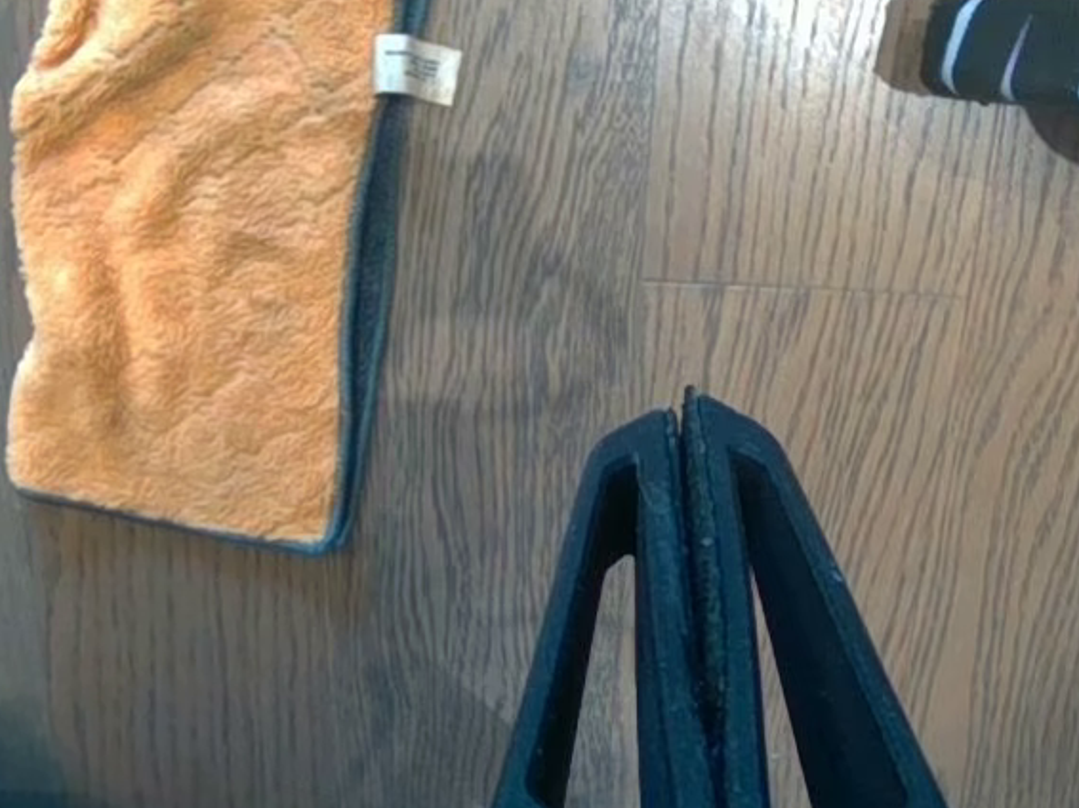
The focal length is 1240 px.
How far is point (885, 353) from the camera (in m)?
0.479
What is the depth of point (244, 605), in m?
0.523
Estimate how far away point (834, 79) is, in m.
0.444
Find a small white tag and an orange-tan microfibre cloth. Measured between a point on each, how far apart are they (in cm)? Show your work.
Small white tag: pixel (412, 63), depth: about 43.6 cm
Orange-tan microfibre cloth: pixel (208, 134), depth: about 44.6 cm
Offset across the image: about 7.8 cm
Depth offset = 44.6 - 43.6 = 1.0 cm
Distance = sqrt(offset across the image^2 + depth offset^2) = sqrt(7.8^2 + 1.0^2) = 7.9 cm
